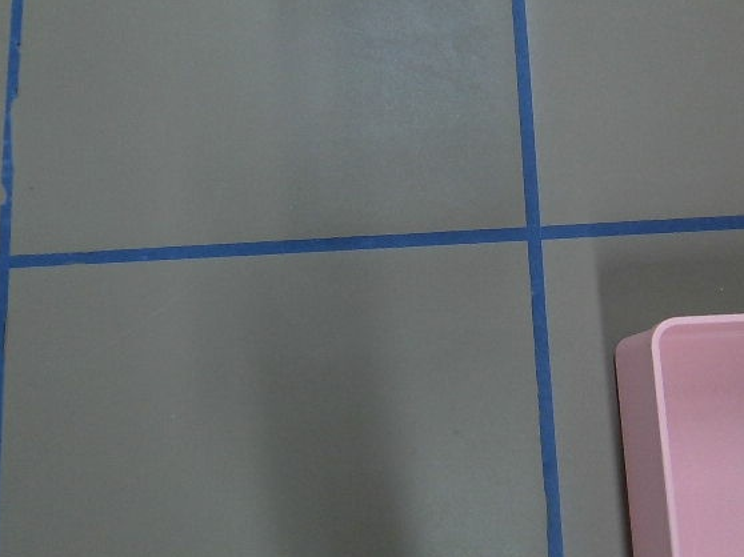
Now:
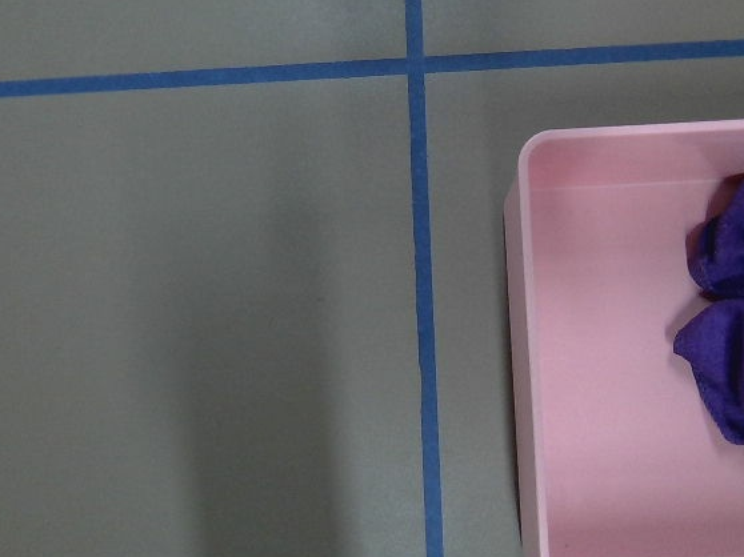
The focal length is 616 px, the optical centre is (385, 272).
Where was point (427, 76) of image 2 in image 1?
[543, 242]
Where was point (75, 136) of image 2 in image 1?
[249, 291]
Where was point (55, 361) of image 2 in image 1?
[228, 484]
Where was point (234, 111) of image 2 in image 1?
[381, 271]
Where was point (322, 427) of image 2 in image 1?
[459, 546]
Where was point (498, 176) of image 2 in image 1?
[607, 326]
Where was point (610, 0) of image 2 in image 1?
[696, 179]
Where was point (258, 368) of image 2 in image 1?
[403, 492]
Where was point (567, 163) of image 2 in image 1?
[679, 330]
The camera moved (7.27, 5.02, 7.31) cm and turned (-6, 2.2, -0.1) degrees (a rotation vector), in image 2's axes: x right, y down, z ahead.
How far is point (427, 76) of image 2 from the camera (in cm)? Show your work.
In image 1: (543, 242)
Lens distortion: small
Without the rotation = (543, 242) rotated by (6, -2.2, 0.1) degrees = (520, 178)
Shift in y = 178 - 76 = 102 px
Pixels from centre = 178 - 272 = -94 px
Depth = (focal length * move down - pixels from centre * move ahead) / shift = (616 * 5.02 - (-94) * 7.31) / 102 = (3092.32 - (-687.14)) / 102 = 3779.46 / 102 = 37.1 cm
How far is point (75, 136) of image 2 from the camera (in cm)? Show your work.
In image 1: (249, 291)
Lens distortion: small
Without the rotation = (249, 291) rotated by (6, -2.2, 0.1) degrees = (224, 226)
Shift in x = 224 - 75 = 149 px
Pixels from centre = 224 - 385 = -161 px
Depth = (focal length * move right - pixels from centre * move ahead) / shift = (616 * 7.27 - (-161) * 7.31) / 149 = (4478.32 - (-1176.91)) / 149 = 5655.23 / 149 = 38.0 cm
